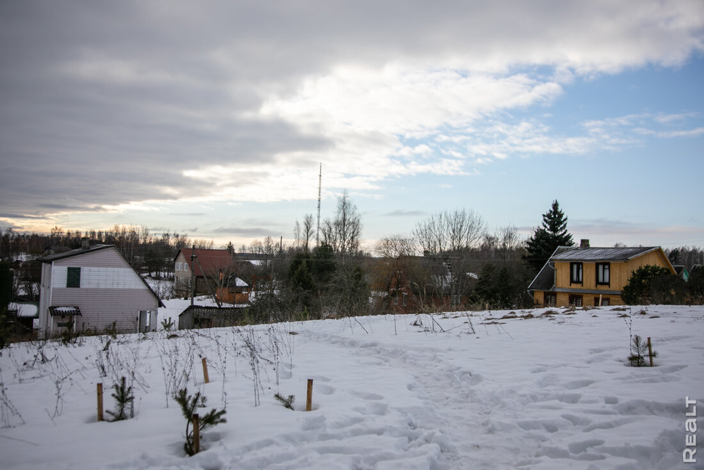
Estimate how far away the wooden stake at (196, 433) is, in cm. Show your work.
Endpoints: (195, 413), (197, 453)
Actual span ~ 34.8 cm
Apparent span = sqrt((197 - 195)**2 + (453 - 413)**2) = 40 px
Focal length ~ 410 px
Distance = focal length * actual span / apparent span = 410 * 34.8 / 40 = 356.7 cm
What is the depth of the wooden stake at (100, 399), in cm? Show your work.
Endpoints: (99, 382), (100, 421)
Actual span ~ 40.2 cm
Apparent span = sqrt((100 - 99)**2 + (421 - 382)**2) = 39 px
Distance = focal length * actual span / apparent span = 410 * 40.2 / 39 = 422.6 cm
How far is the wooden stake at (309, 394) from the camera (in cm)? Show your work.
Endpoints: (310, 378), (308, 411)
Actual span ~ 36.9 cm
Apparent span = sqrt((310 - 308)**2 + (411 - 378)**2) = 33 px
Distance = focal length * actual span / apparent span = 410 * 36.9 / 33 = 458.5 cm
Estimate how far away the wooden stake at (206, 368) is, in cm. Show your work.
Endpoints: (203, 357), (207, 383)
Actual span ~ 36.6 cm
Apparent span = sqrt((207 - 203)**2 + (383 - 357)**2) = 26 px
Distance = focal length * actual span / apparent span = 410 * 36.6 / 26 = 577.2 cm
